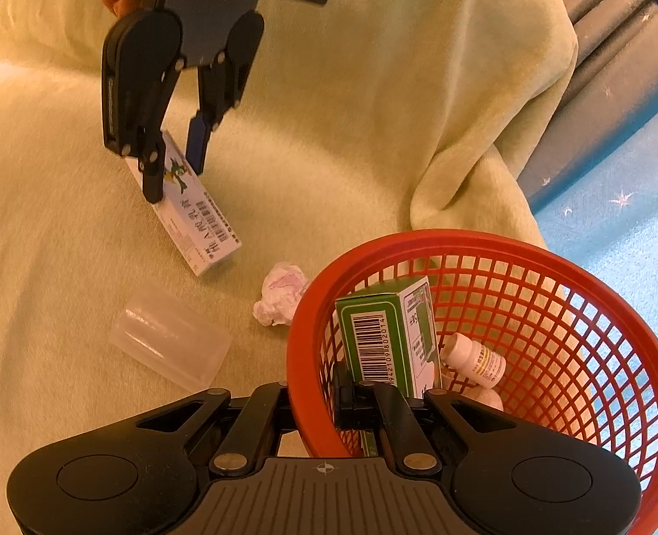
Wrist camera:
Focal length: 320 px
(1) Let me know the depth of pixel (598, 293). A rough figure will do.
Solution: ~0.13 metres
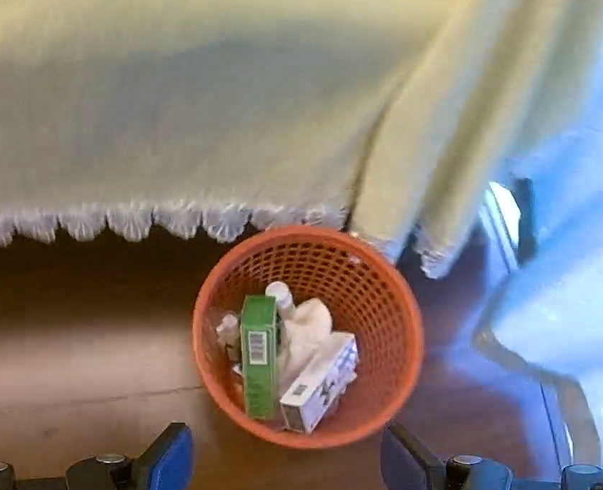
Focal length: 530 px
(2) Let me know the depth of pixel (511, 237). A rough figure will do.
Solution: ~0.74 metres
